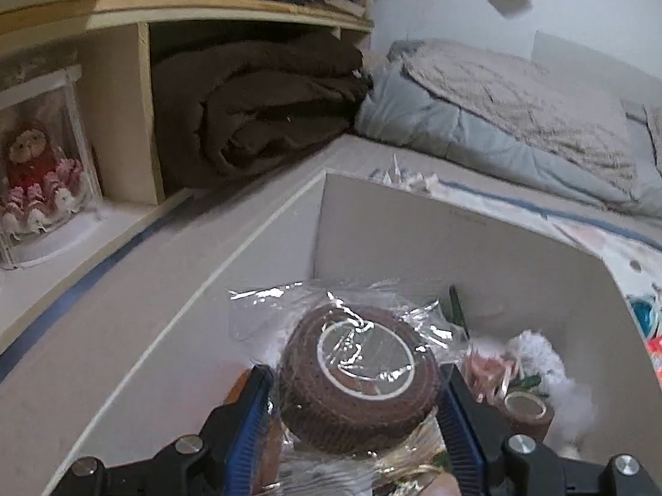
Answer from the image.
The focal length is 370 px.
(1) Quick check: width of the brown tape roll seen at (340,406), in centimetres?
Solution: 4.6
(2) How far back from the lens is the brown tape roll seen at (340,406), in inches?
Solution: 3.5
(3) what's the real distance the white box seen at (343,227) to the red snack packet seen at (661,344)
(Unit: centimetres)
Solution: 37.6
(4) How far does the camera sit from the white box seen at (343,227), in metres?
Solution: 0.329
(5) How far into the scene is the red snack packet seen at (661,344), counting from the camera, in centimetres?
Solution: 30.4
